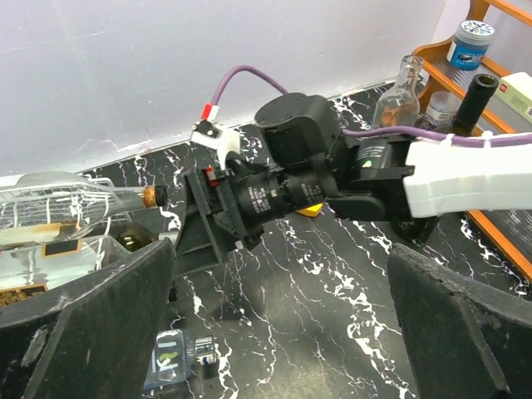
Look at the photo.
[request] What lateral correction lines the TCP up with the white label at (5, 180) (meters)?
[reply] 0.334 to the left
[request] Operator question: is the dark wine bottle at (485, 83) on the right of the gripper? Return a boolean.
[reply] True
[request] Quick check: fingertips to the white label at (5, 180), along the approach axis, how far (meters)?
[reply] 0.212
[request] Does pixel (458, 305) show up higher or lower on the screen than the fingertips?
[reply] Lower
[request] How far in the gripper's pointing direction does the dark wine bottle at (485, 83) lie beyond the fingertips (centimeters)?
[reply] 30.3
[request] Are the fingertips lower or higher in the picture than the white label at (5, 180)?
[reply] Lower
